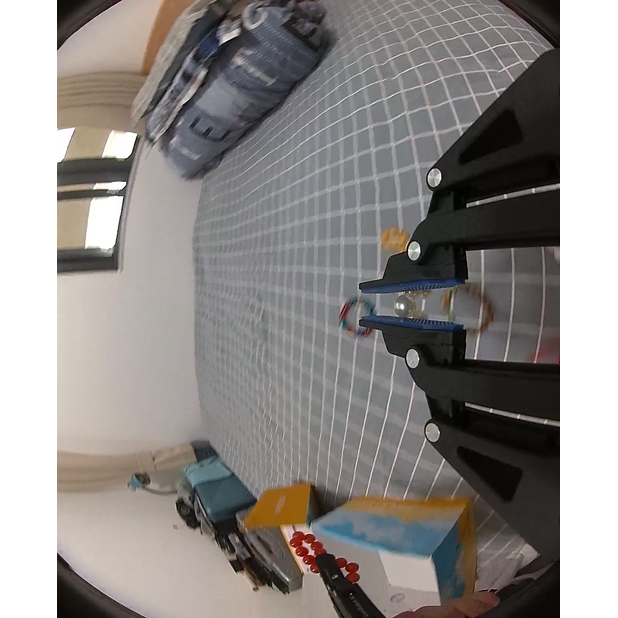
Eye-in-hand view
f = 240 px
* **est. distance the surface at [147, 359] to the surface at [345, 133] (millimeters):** 1189
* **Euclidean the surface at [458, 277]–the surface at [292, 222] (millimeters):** 486
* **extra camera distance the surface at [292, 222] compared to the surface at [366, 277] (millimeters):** 167
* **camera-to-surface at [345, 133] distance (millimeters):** 352
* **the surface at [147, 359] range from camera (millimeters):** 943
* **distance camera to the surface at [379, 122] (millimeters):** 289
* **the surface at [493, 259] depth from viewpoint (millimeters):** 193
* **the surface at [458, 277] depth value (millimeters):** 61
